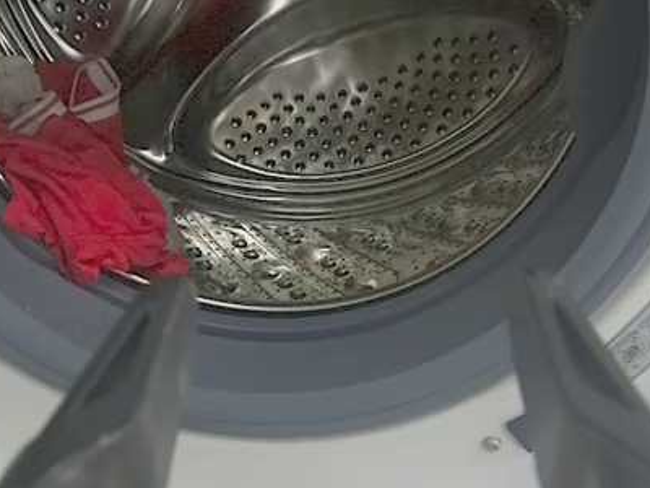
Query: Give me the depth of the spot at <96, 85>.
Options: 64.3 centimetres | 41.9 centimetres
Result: 64.3 centimetres
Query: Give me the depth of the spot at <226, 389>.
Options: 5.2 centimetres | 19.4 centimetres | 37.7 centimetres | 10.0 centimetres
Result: 37.7 centimetres
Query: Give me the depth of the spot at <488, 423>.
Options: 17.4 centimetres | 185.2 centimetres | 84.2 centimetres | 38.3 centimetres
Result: 38.3 centimetres
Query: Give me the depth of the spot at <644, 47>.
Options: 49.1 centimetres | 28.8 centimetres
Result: 28.8 centimetres
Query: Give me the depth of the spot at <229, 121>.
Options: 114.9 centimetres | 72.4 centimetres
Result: 72.4 centimetres
